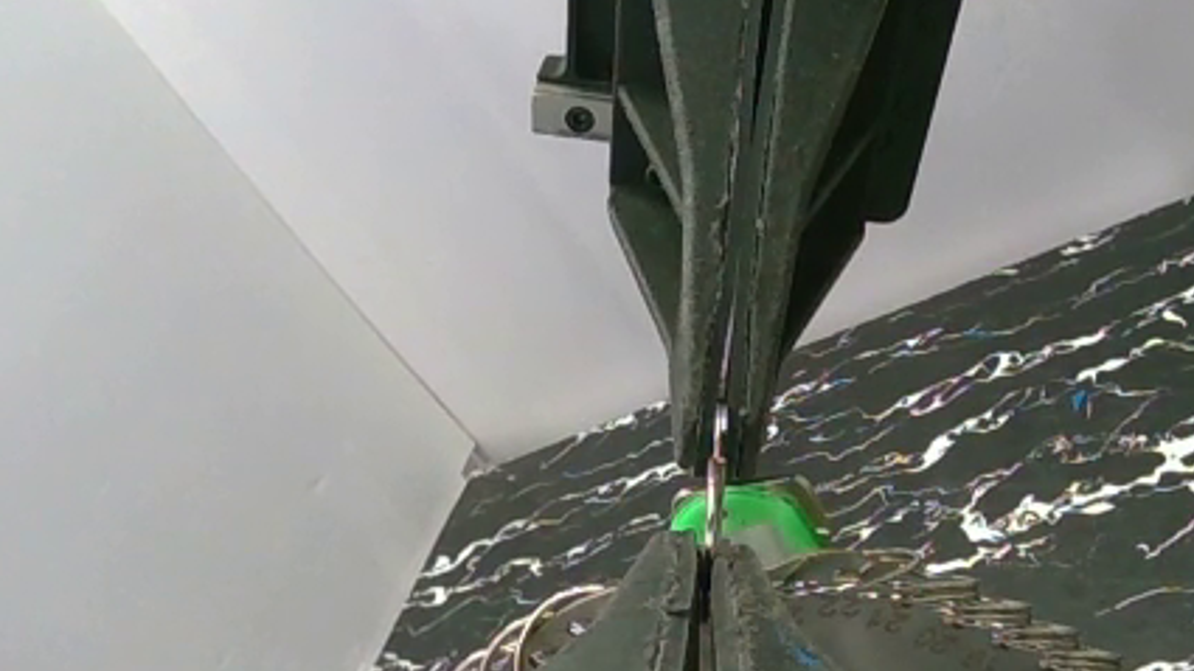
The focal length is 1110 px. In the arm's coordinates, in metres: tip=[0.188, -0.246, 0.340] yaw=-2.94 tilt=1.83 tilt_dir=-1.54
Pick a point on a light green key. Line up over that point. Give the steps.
Light green key: pixel (745, 509)
Spot straight below the gripper: (704, 561)
Gap right in the picture ≈ 0.006 m
Gap up in the picture ≈ 0.009 m
Picture right, in the arm's axes = (cos(yaw), sin(yaw)) = (cos(-2.94), sin(-2.94)) = (-0.980, -0.200)
Picture up, in the arm's axes = (-sin(yaw), cos(yaw)) = (0.200, -0.980)
Move = gap right × picture right + gap up × picture up = 0.006 × (-0.980, -0.200) + 0.009 × (0.200, -0.980) = (-0.004, -0.010) m
Target = tip + move = (0.188, -0.246) + (-0.004, -0.010) = (0.184, -0.256) m
Length of the move = √((-0.004)² + (-0.010)²) = 0.011 m
Lined up already (within 0.02 m)? 0.011 < 0.02, so yes
